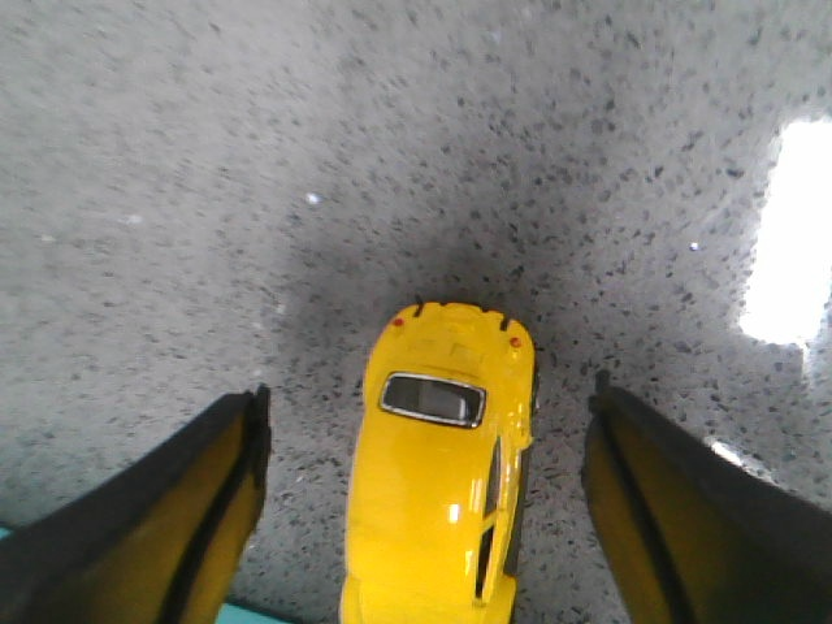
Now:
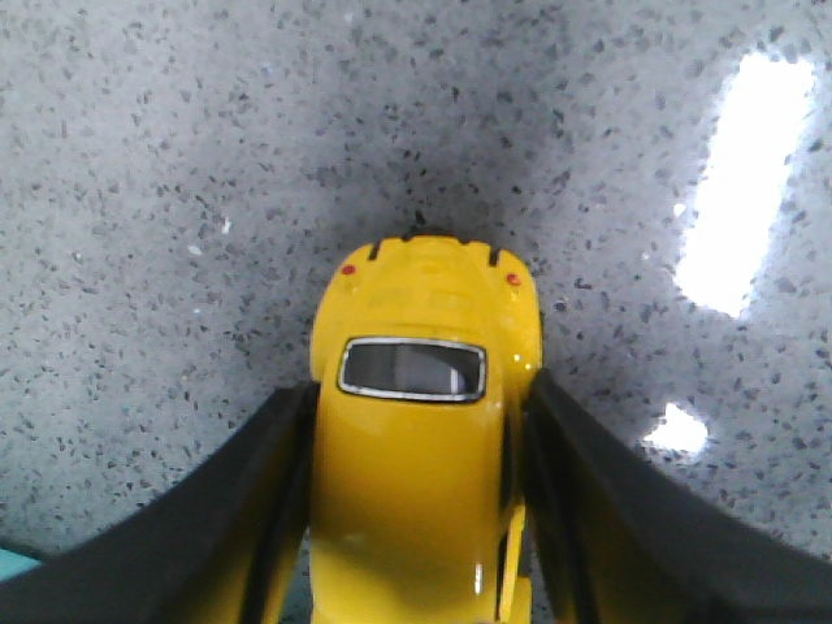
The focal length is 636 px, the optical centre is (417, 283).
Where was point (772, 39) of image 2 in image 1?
[655, 176]
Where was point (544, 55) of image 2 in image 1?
[501, 187]
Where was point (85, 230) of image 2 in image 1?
[181, 312]
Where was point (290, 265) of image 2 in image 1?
[327, 336]
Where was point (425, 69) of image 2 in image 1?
[420, 197]
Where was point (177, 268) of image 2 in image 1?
[246, 339]
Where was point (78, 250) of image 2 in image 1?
[175, 326]
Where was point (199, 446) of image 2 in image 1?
hidden
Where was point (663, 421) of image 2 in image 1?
hidden
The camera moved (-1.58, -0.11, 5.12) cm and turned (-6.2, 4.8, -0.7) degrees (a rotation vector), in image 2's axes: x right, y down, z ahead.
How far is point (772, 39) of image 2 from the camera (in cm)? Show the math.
Match in image 1: (655, 176)
Lens distortion: small
Without the rotation = (655, 176) rotated by (6.2, -4.8, 0.7) degrees = (602, 110)
Disparity in x = 602 − 772 = -170 px
Pixels from centre = 602 − 417 = 185 px
Depth = (focal length × move right − pixels from centre × move ahead) / disparity = (636 × (-1.58) − 185 × 5.12) / (-170) = (-1004.88 − 947.2) / (-170) = -1952.08 / (-170) = 11.5 cm
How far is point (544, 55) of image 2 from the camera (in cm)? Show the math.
Match in image 1: (501, 187)
Lens distortion: small
Without the rotation = (501, 187) rotated by (6.2, -4.8, 0.7) degrees = (450, 117)
Disparity in x = 450 − 544 = -94 px
Pixels from centre = 450 − 417 = 33 px
Depth = (focal length × move right − pixels from centre × move ahead) / disparity = (636 × (-1.58) − 33 × 5.12) / (-94) = (-1004.88 − 168.96) / (-94) = -1173.84 / (-94) = 12.5 cm
